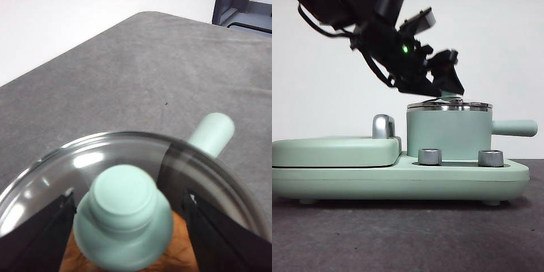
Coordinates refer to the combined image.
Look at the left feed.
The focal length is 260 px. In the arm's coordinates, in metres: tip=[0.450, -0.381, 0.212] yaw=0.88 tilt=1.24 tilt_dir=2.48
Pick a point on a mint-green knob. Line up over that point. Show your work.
Mint-green knob: pixel (123, 215)
Where the gripper would land: (131, 197)
Gap right in the image ≈ -0.002 m
Gap up in the image ≈ -0.016 m
Image right, in the arm's axes = (cos(yaw), sin(yaw)) = (cos(0.88), sin(0.88)) = (0.637, 0.771)
Image up, in the arm's axes = (-sin(yaw), cos(yaw)) = (-0.771, 0.637)
Move = gap right * image right + gap up * image up = -0.002 * (0.637, 0.771) + (-0.016) * (-0.771, 0.637) = (0.011, -0.012) m
Target = tip + move = (0.450, -0.381) + (0.011, -0.012) = (0.461, -0.393) m
Distance to move = sqrt(0.011^2 + (-0.012)^2) = 0.016 m
Lined up to begin with (within 0.02 m)? 0.016 < 0.02, so yes
